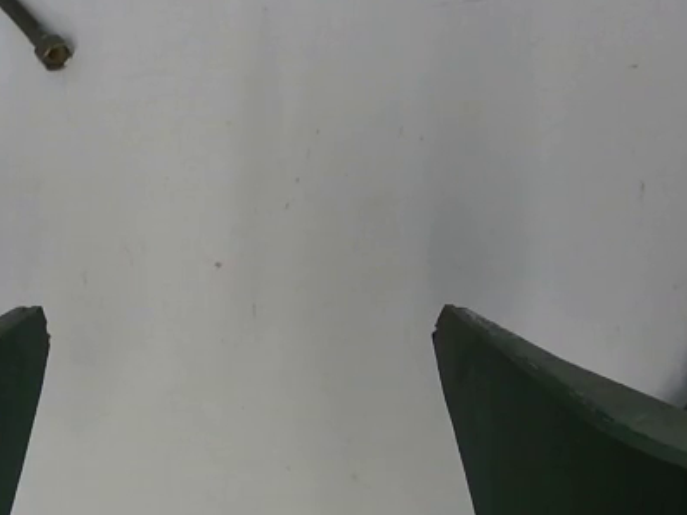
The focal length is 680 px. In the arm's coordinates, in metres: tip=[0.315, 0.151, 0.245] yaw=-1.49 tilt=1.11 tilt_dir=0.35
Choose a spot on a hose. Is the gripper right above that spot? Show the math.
Hose: pixel (51, 47)
Spot straight below the gripper: (459, 333)
Error right in the picture ~ -0.260 m
Error up in the picture ~ 0.203 m
Picture right, in the arm's axes = (cos(yaw), sin(yaw)) = (cos(-1.49), sin(-1.49)) = (0.081, -0.997)
Picture up, in the arm's axes = (-sin(yaw), cos(yaw)) = (0.997, 0.081)
Move = error right * picture right + error up * picture up = -0.260 * (0.081, -0.997) + 0.203 * (0.997, 0.081) = (0.181, 0.276) m
Goal = tip + move = (0.315, 0.151) + (0.181, 0.276) = (0.496, 0.427) m
Distance to move = sqrt(0.181**2 + 0.276**2) = 0.330 m
Lined up (within 0.02 m)? 0.330 >= 0.02, so no
